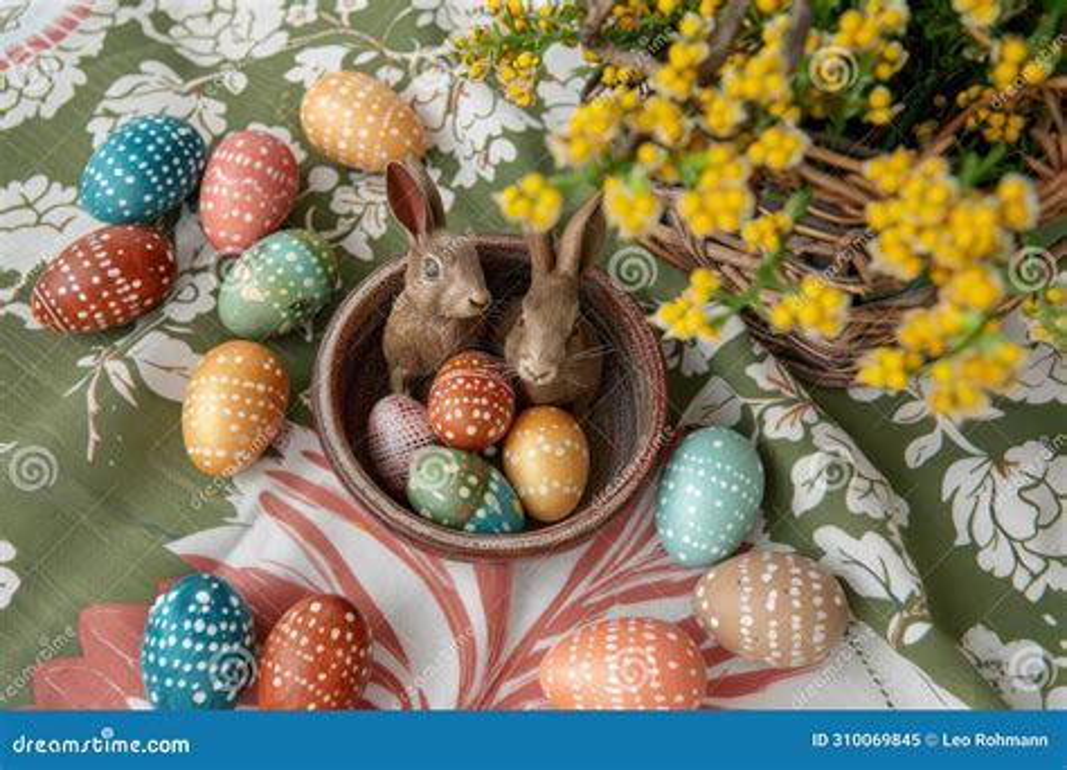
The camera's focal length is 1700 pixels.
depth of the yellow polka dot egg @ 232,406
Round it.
67 cm
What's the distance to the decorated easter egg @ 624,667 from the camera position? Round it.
63 cm
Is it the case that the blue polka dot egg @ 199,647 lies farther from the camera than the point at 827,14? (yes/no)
yes
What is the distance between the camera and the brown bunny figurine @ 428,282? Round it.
65 cm
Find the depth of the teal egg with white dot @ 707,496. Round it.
65 cm
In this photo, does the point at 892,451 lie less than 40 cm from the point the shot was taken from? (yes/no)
no
